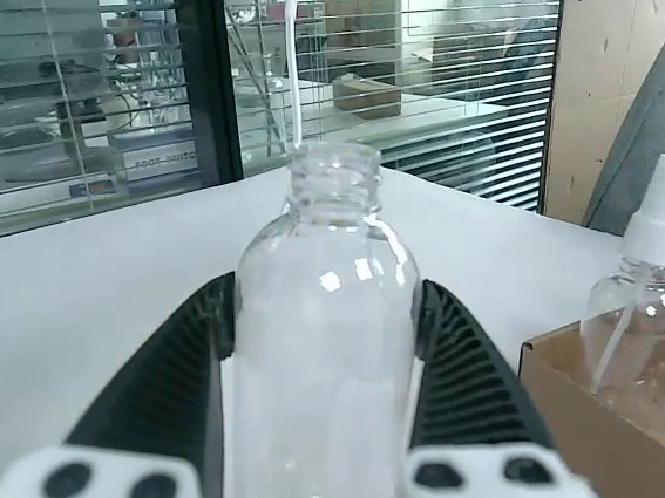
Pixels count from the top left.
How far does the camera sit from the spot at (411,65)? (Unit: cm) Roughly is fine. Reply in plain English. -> The distance from the camera to the spot at (411,65) comes out to 97 cm.
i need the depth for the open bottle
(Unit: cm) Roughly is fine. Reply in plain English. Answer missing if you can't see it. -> The open bottle lies at roughly 12 cm from the camera.
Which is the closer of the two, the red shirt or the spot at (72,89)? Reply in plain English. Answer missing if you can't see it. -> missing
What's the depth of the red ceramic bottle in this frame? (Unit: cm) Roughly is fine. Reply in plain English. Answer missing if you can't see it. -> missing
